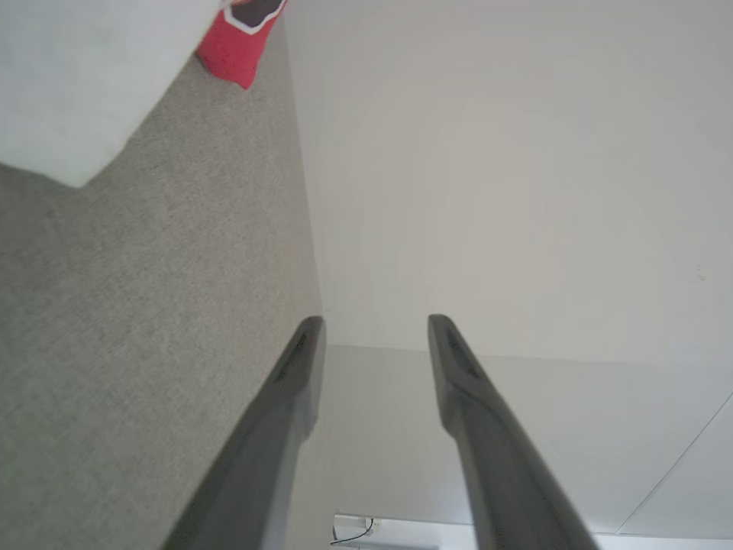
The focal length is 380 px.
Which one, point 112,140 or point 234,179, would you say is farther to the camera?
point 234,179

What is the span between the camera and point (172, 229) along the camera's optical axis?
7.03 inches

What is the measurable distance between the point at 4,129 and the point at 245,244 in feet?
0.540

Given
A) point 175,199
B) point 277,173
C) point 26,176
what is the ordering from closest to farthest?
1. point 26,176
2. point 175,199
3. point 277,173

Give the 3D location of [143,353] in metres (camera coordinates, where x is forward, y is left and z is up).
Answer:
(0.167, 0.097, -0.034)

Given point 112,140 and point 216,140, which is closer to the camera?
point 112,140

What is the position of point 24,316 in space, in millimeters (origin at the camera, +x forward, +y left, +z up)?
(118, 107, -13)

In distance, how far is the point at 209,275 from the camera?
21.1 centimetres

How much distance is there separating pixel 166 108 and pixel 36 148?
0.283ft

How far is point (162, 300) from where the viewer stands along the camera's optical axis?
17.5 centimetres

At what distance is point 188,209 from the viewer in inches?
7.45

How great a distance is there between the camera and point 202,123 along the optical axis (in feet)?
0.650

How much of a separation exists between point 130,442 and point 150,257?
8.1 centimetres

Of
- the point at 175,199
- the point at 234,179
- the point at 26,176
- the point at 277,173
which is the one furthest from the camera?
the point at 277,173

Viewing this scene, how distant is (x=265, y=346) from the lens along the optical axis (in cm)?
29.1

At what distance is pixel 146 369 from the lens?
0.169 meters

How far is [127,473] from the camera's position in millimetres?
165

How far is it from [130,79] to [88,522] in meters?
0.165

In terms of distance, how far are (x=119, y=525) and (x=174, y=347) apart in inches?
3.06

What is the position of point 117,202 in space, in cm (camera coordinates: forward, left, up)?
(14.7, 9.7, 2.8)

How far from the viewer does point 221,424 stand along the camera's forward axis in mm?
233

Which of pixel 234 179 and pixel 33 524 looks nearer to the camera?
pixel 33 524

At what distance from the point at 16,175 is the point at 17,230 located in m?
0.017
